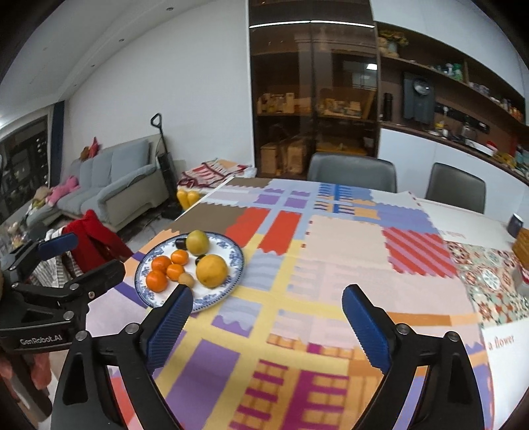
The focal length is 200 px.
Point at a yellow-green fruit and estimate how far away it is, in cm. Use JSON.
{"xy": [212, 269], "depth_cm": 31.0}
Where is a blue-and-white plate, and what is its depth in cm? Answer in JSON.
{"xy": [221, 245], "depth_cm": 42.1}
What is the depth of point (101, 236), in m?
0.462
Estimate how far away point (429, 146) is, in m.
0.880
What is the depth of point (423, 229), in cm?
45.8
